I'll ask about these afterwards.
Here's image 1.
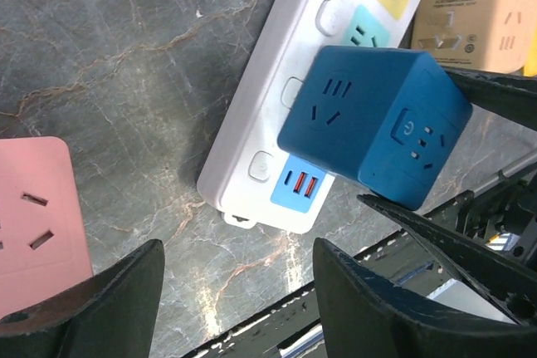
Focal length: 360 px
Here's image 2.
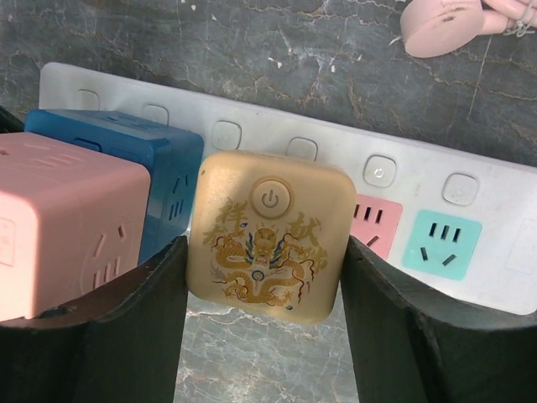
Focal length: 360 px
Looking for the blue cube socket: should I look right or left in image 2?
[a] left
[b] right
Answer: [a] left
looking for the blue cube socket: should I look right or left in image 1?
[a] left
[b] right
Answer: [b] right
